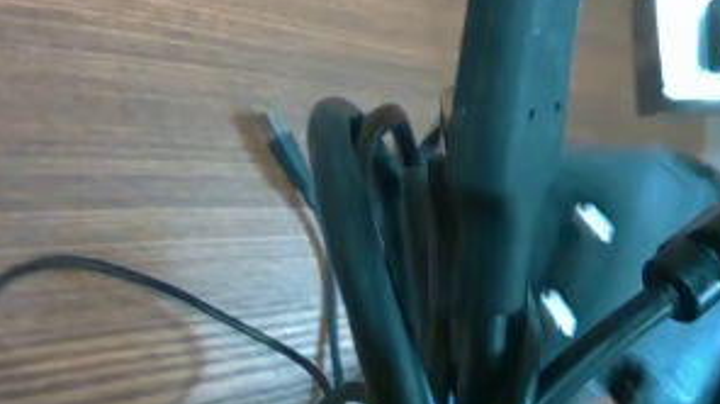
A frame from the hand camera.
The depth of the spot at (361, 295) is 8.3 cm.
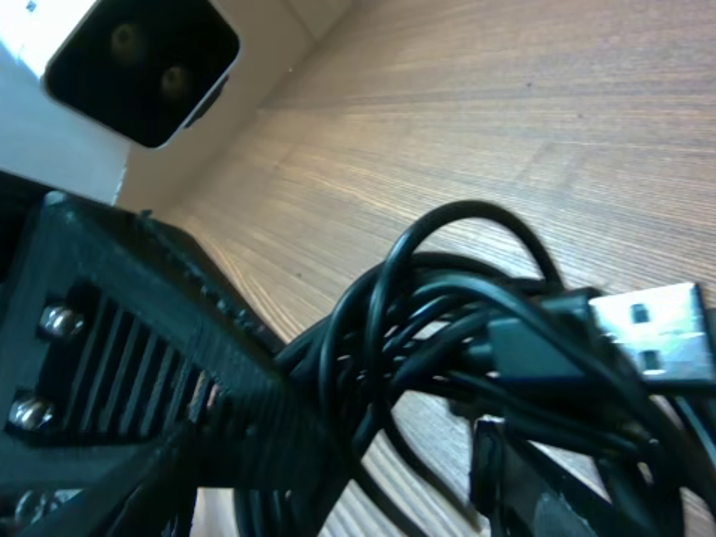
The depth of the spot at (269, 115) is 77.9 cm.
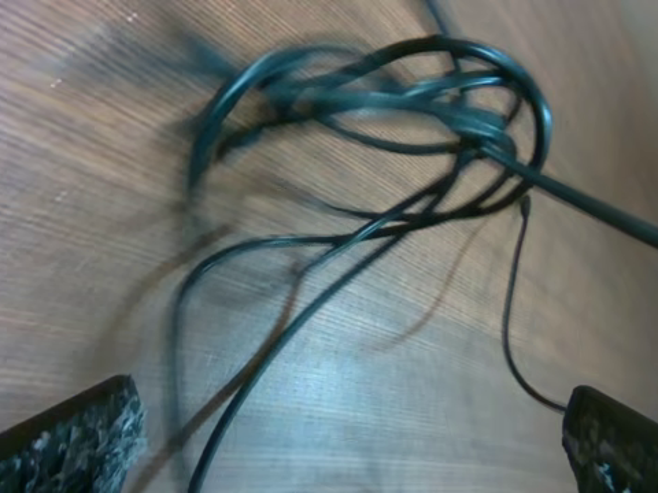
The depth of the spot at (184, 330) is 15.7 cm.
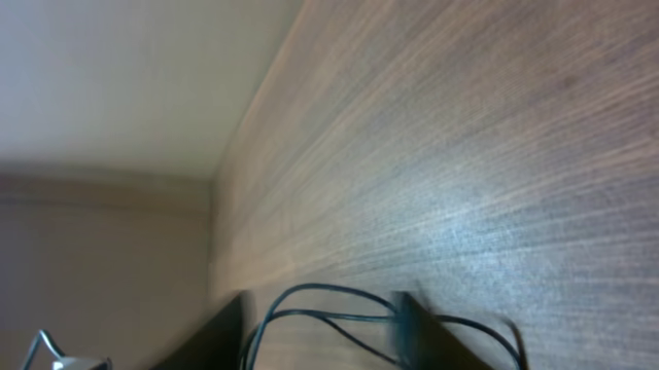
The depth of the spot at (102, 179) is 93.1 cm.
